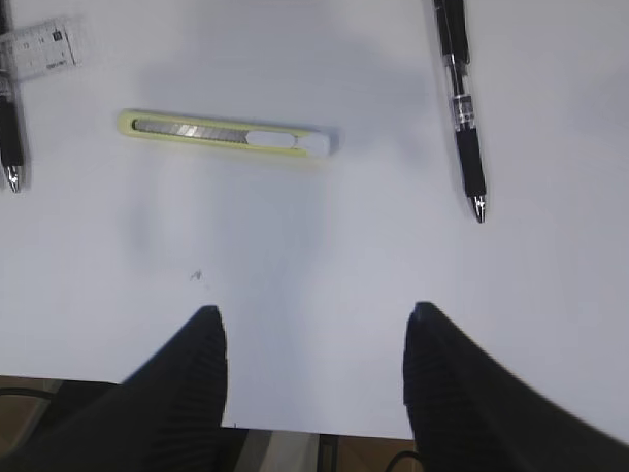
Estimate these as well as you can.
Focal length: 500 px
1. Which is closer: the point at column 332, row 416, the point at column 200, row 393?
the point at column 200, row 393
2. How far is the point at column 120, row 328 from me, looking through this camera?
12.9 inches
3. What's the camera depth reading for the point at column 95, row 363?
13.1 inches
4. What is the distance between the camera and the point at column 495, row 446?
2.7 inches
